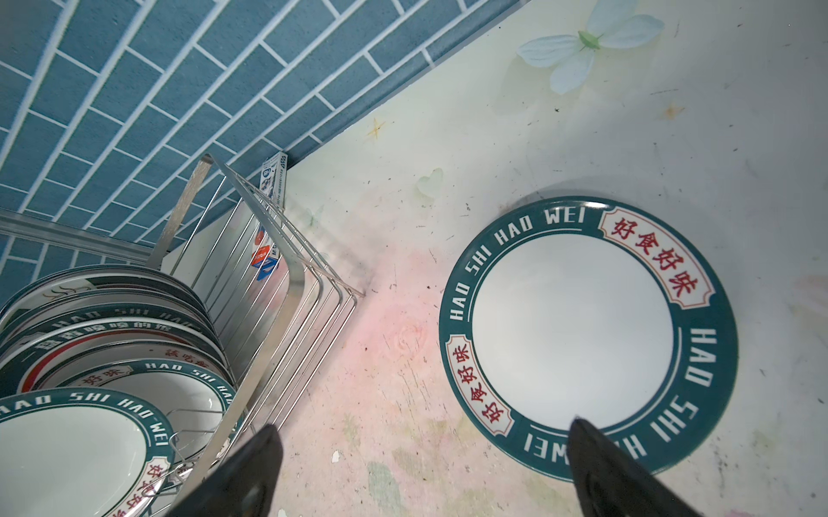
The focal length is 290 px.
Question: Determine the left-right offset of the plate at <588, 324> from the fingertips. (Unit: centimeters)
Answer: right 12.6 centimetres

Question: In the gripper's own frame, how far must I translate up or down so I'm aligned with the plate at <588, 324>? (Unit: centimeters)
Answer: down 4.3 centimetres

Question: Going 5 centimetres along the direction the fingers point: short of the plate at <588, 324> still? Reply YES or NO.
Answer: YES

